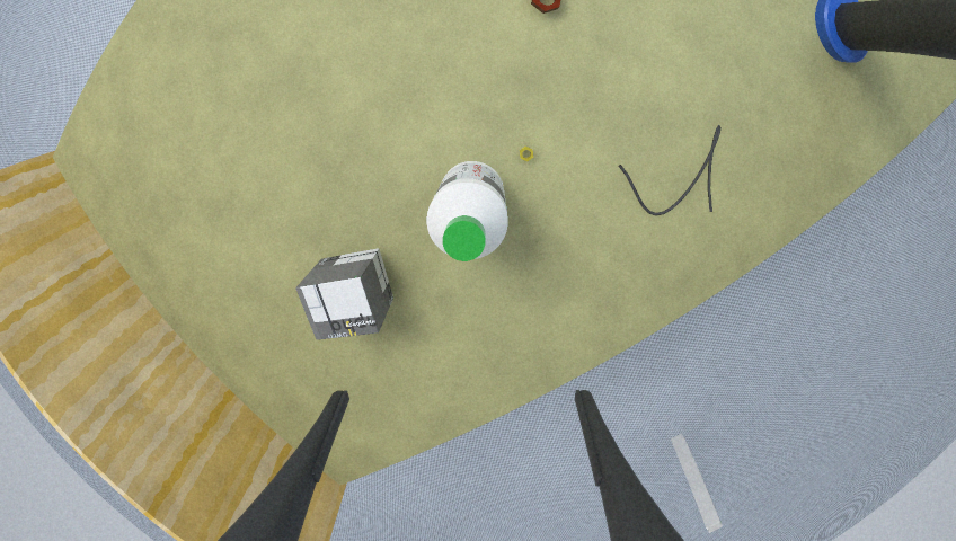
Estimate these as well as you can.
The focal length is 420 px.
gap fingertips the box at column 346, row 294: 28 centimetres
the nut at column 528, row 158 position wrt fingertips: right by 5 centimetres, then up by 3 centimetres, then forward by 30 centimetres
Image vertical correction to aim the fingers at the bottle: up
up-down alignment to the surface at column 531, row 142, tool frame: up by 5 centimetres
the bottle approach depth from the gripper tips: 18 centimetres
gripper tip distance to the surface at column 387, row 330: 37 centimetres
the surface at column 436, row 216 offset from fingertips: left by 3 centimetres, then up by 0 centimetres, then forward by 19 centimetres
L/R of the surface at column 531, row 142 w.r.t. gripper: right
